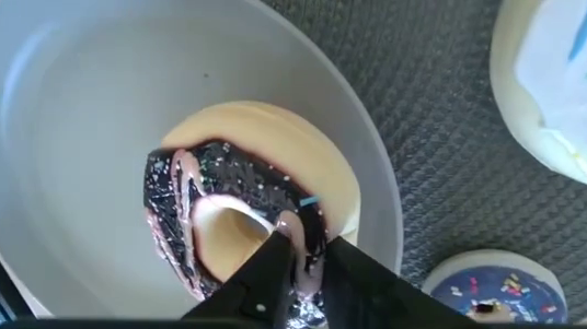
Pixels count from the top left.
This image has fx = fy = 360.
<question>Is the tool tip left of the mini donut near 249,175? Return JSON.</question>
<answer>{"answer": false}</answer>
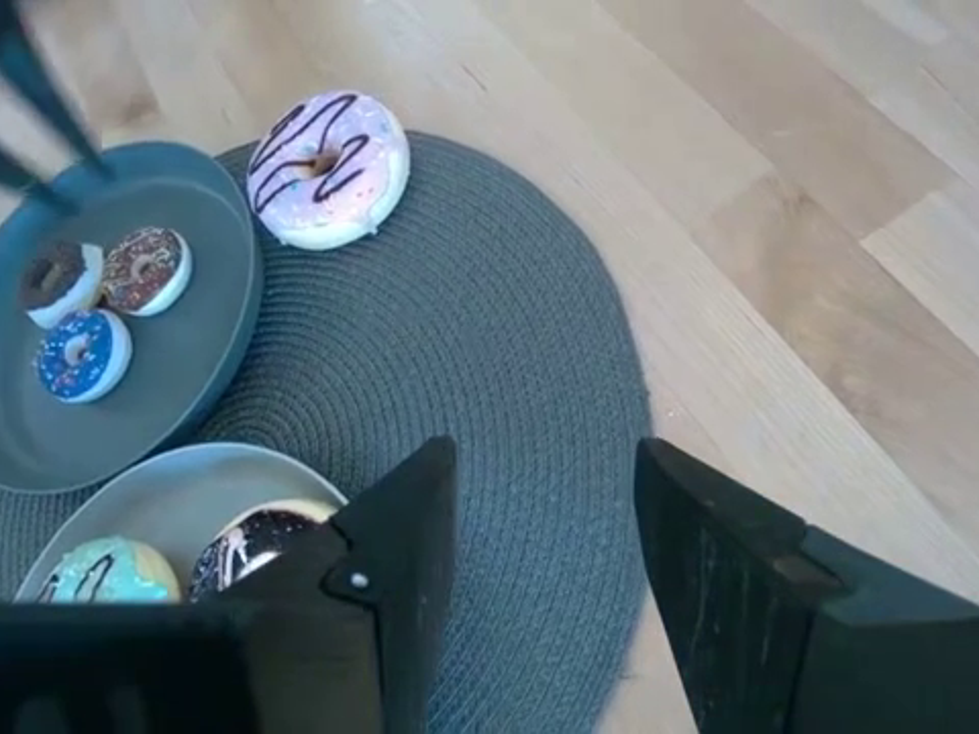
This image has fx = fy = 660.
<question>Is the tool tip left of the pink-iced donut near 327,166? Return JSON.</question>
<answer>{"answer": false}</answer>
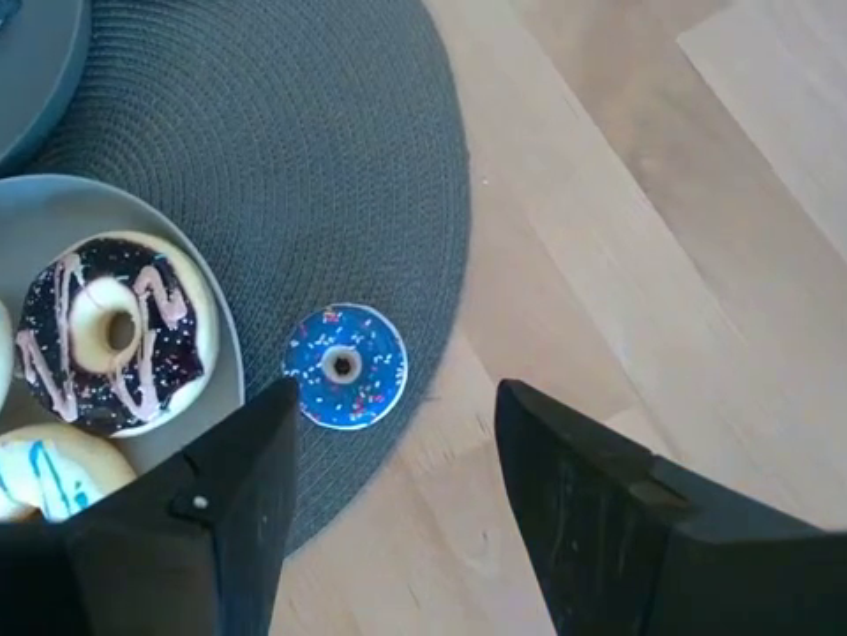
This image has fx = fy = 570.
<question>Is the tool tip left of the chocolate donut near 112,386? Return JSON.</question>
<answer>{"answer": false}</answer>
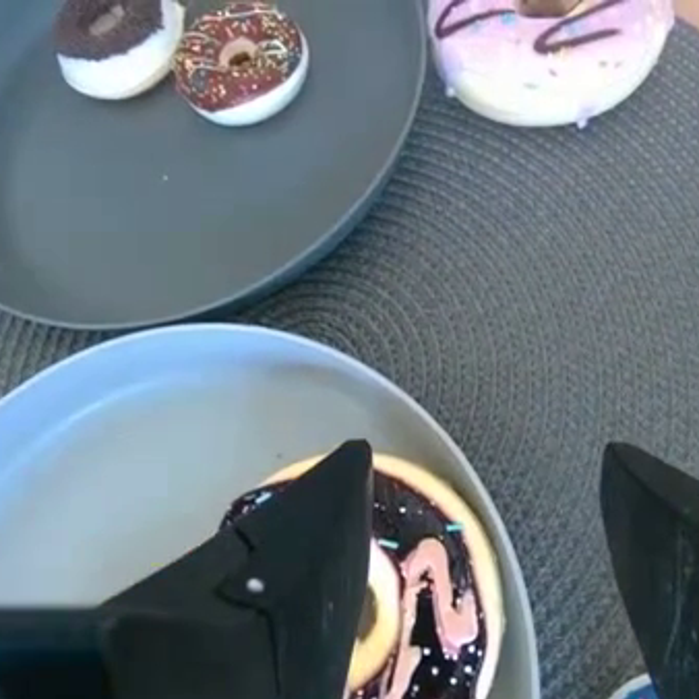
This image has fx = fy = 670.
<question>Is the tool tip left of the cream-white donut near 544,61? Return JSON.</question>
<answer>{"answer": true}</answer>
